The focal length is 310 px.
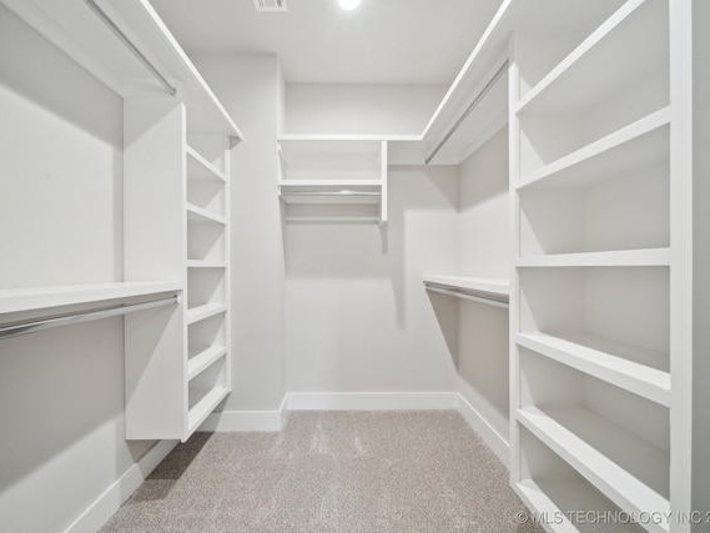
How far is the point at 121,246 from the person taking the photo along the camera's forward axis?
137 cm

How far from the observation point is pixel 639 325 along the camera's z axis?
997 millimetres

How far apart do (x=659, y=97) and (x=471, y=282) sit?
873mm

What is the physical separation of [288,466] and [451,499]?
2.70 ft

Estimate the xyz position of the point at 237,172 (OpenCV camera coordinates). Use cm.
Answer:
(-77, -61, 203)

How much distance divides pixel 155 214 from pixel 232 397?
1.29 meters

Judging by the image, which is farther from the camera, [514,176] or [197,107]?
[197,107]

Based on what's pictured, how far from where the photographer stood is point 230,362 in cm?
202

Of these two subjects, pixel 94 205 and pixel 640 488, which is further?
pixel 94 205

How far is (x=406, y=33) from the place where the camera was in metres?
1.86

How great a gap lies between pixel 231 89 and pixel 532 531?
2818 mm

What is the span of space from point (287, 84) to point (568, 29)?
6.09 ft

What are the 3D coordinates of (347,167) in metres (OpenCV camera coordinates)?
(-0.06, -0.74, 2.37)

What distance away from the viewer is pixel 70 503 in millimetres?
1126

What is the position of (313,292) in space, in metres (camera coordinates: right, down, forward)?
(-0.32, 0.20, 2.40)

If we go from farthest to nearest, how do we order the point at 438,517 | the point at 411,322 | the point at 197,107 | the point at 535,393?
1. the point at 411,322
2. the point at 197,107
3. the point at 438,517
4. the point at 535,393

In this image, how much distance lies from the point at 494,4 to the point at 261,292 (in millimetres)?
2088

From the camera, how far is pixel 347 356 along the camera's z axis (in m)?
2.42

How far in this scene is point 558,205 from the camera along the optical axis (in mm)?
1159

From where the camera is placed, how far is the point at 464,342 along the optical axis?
92.5 inches

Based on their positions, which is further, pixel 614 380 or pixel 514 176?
pixel 514 176

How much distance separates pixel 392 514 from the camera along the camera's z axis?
1376 millimetres

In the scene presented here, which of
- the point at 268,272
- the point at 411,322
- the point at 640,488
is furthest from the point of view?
the point at 411,322
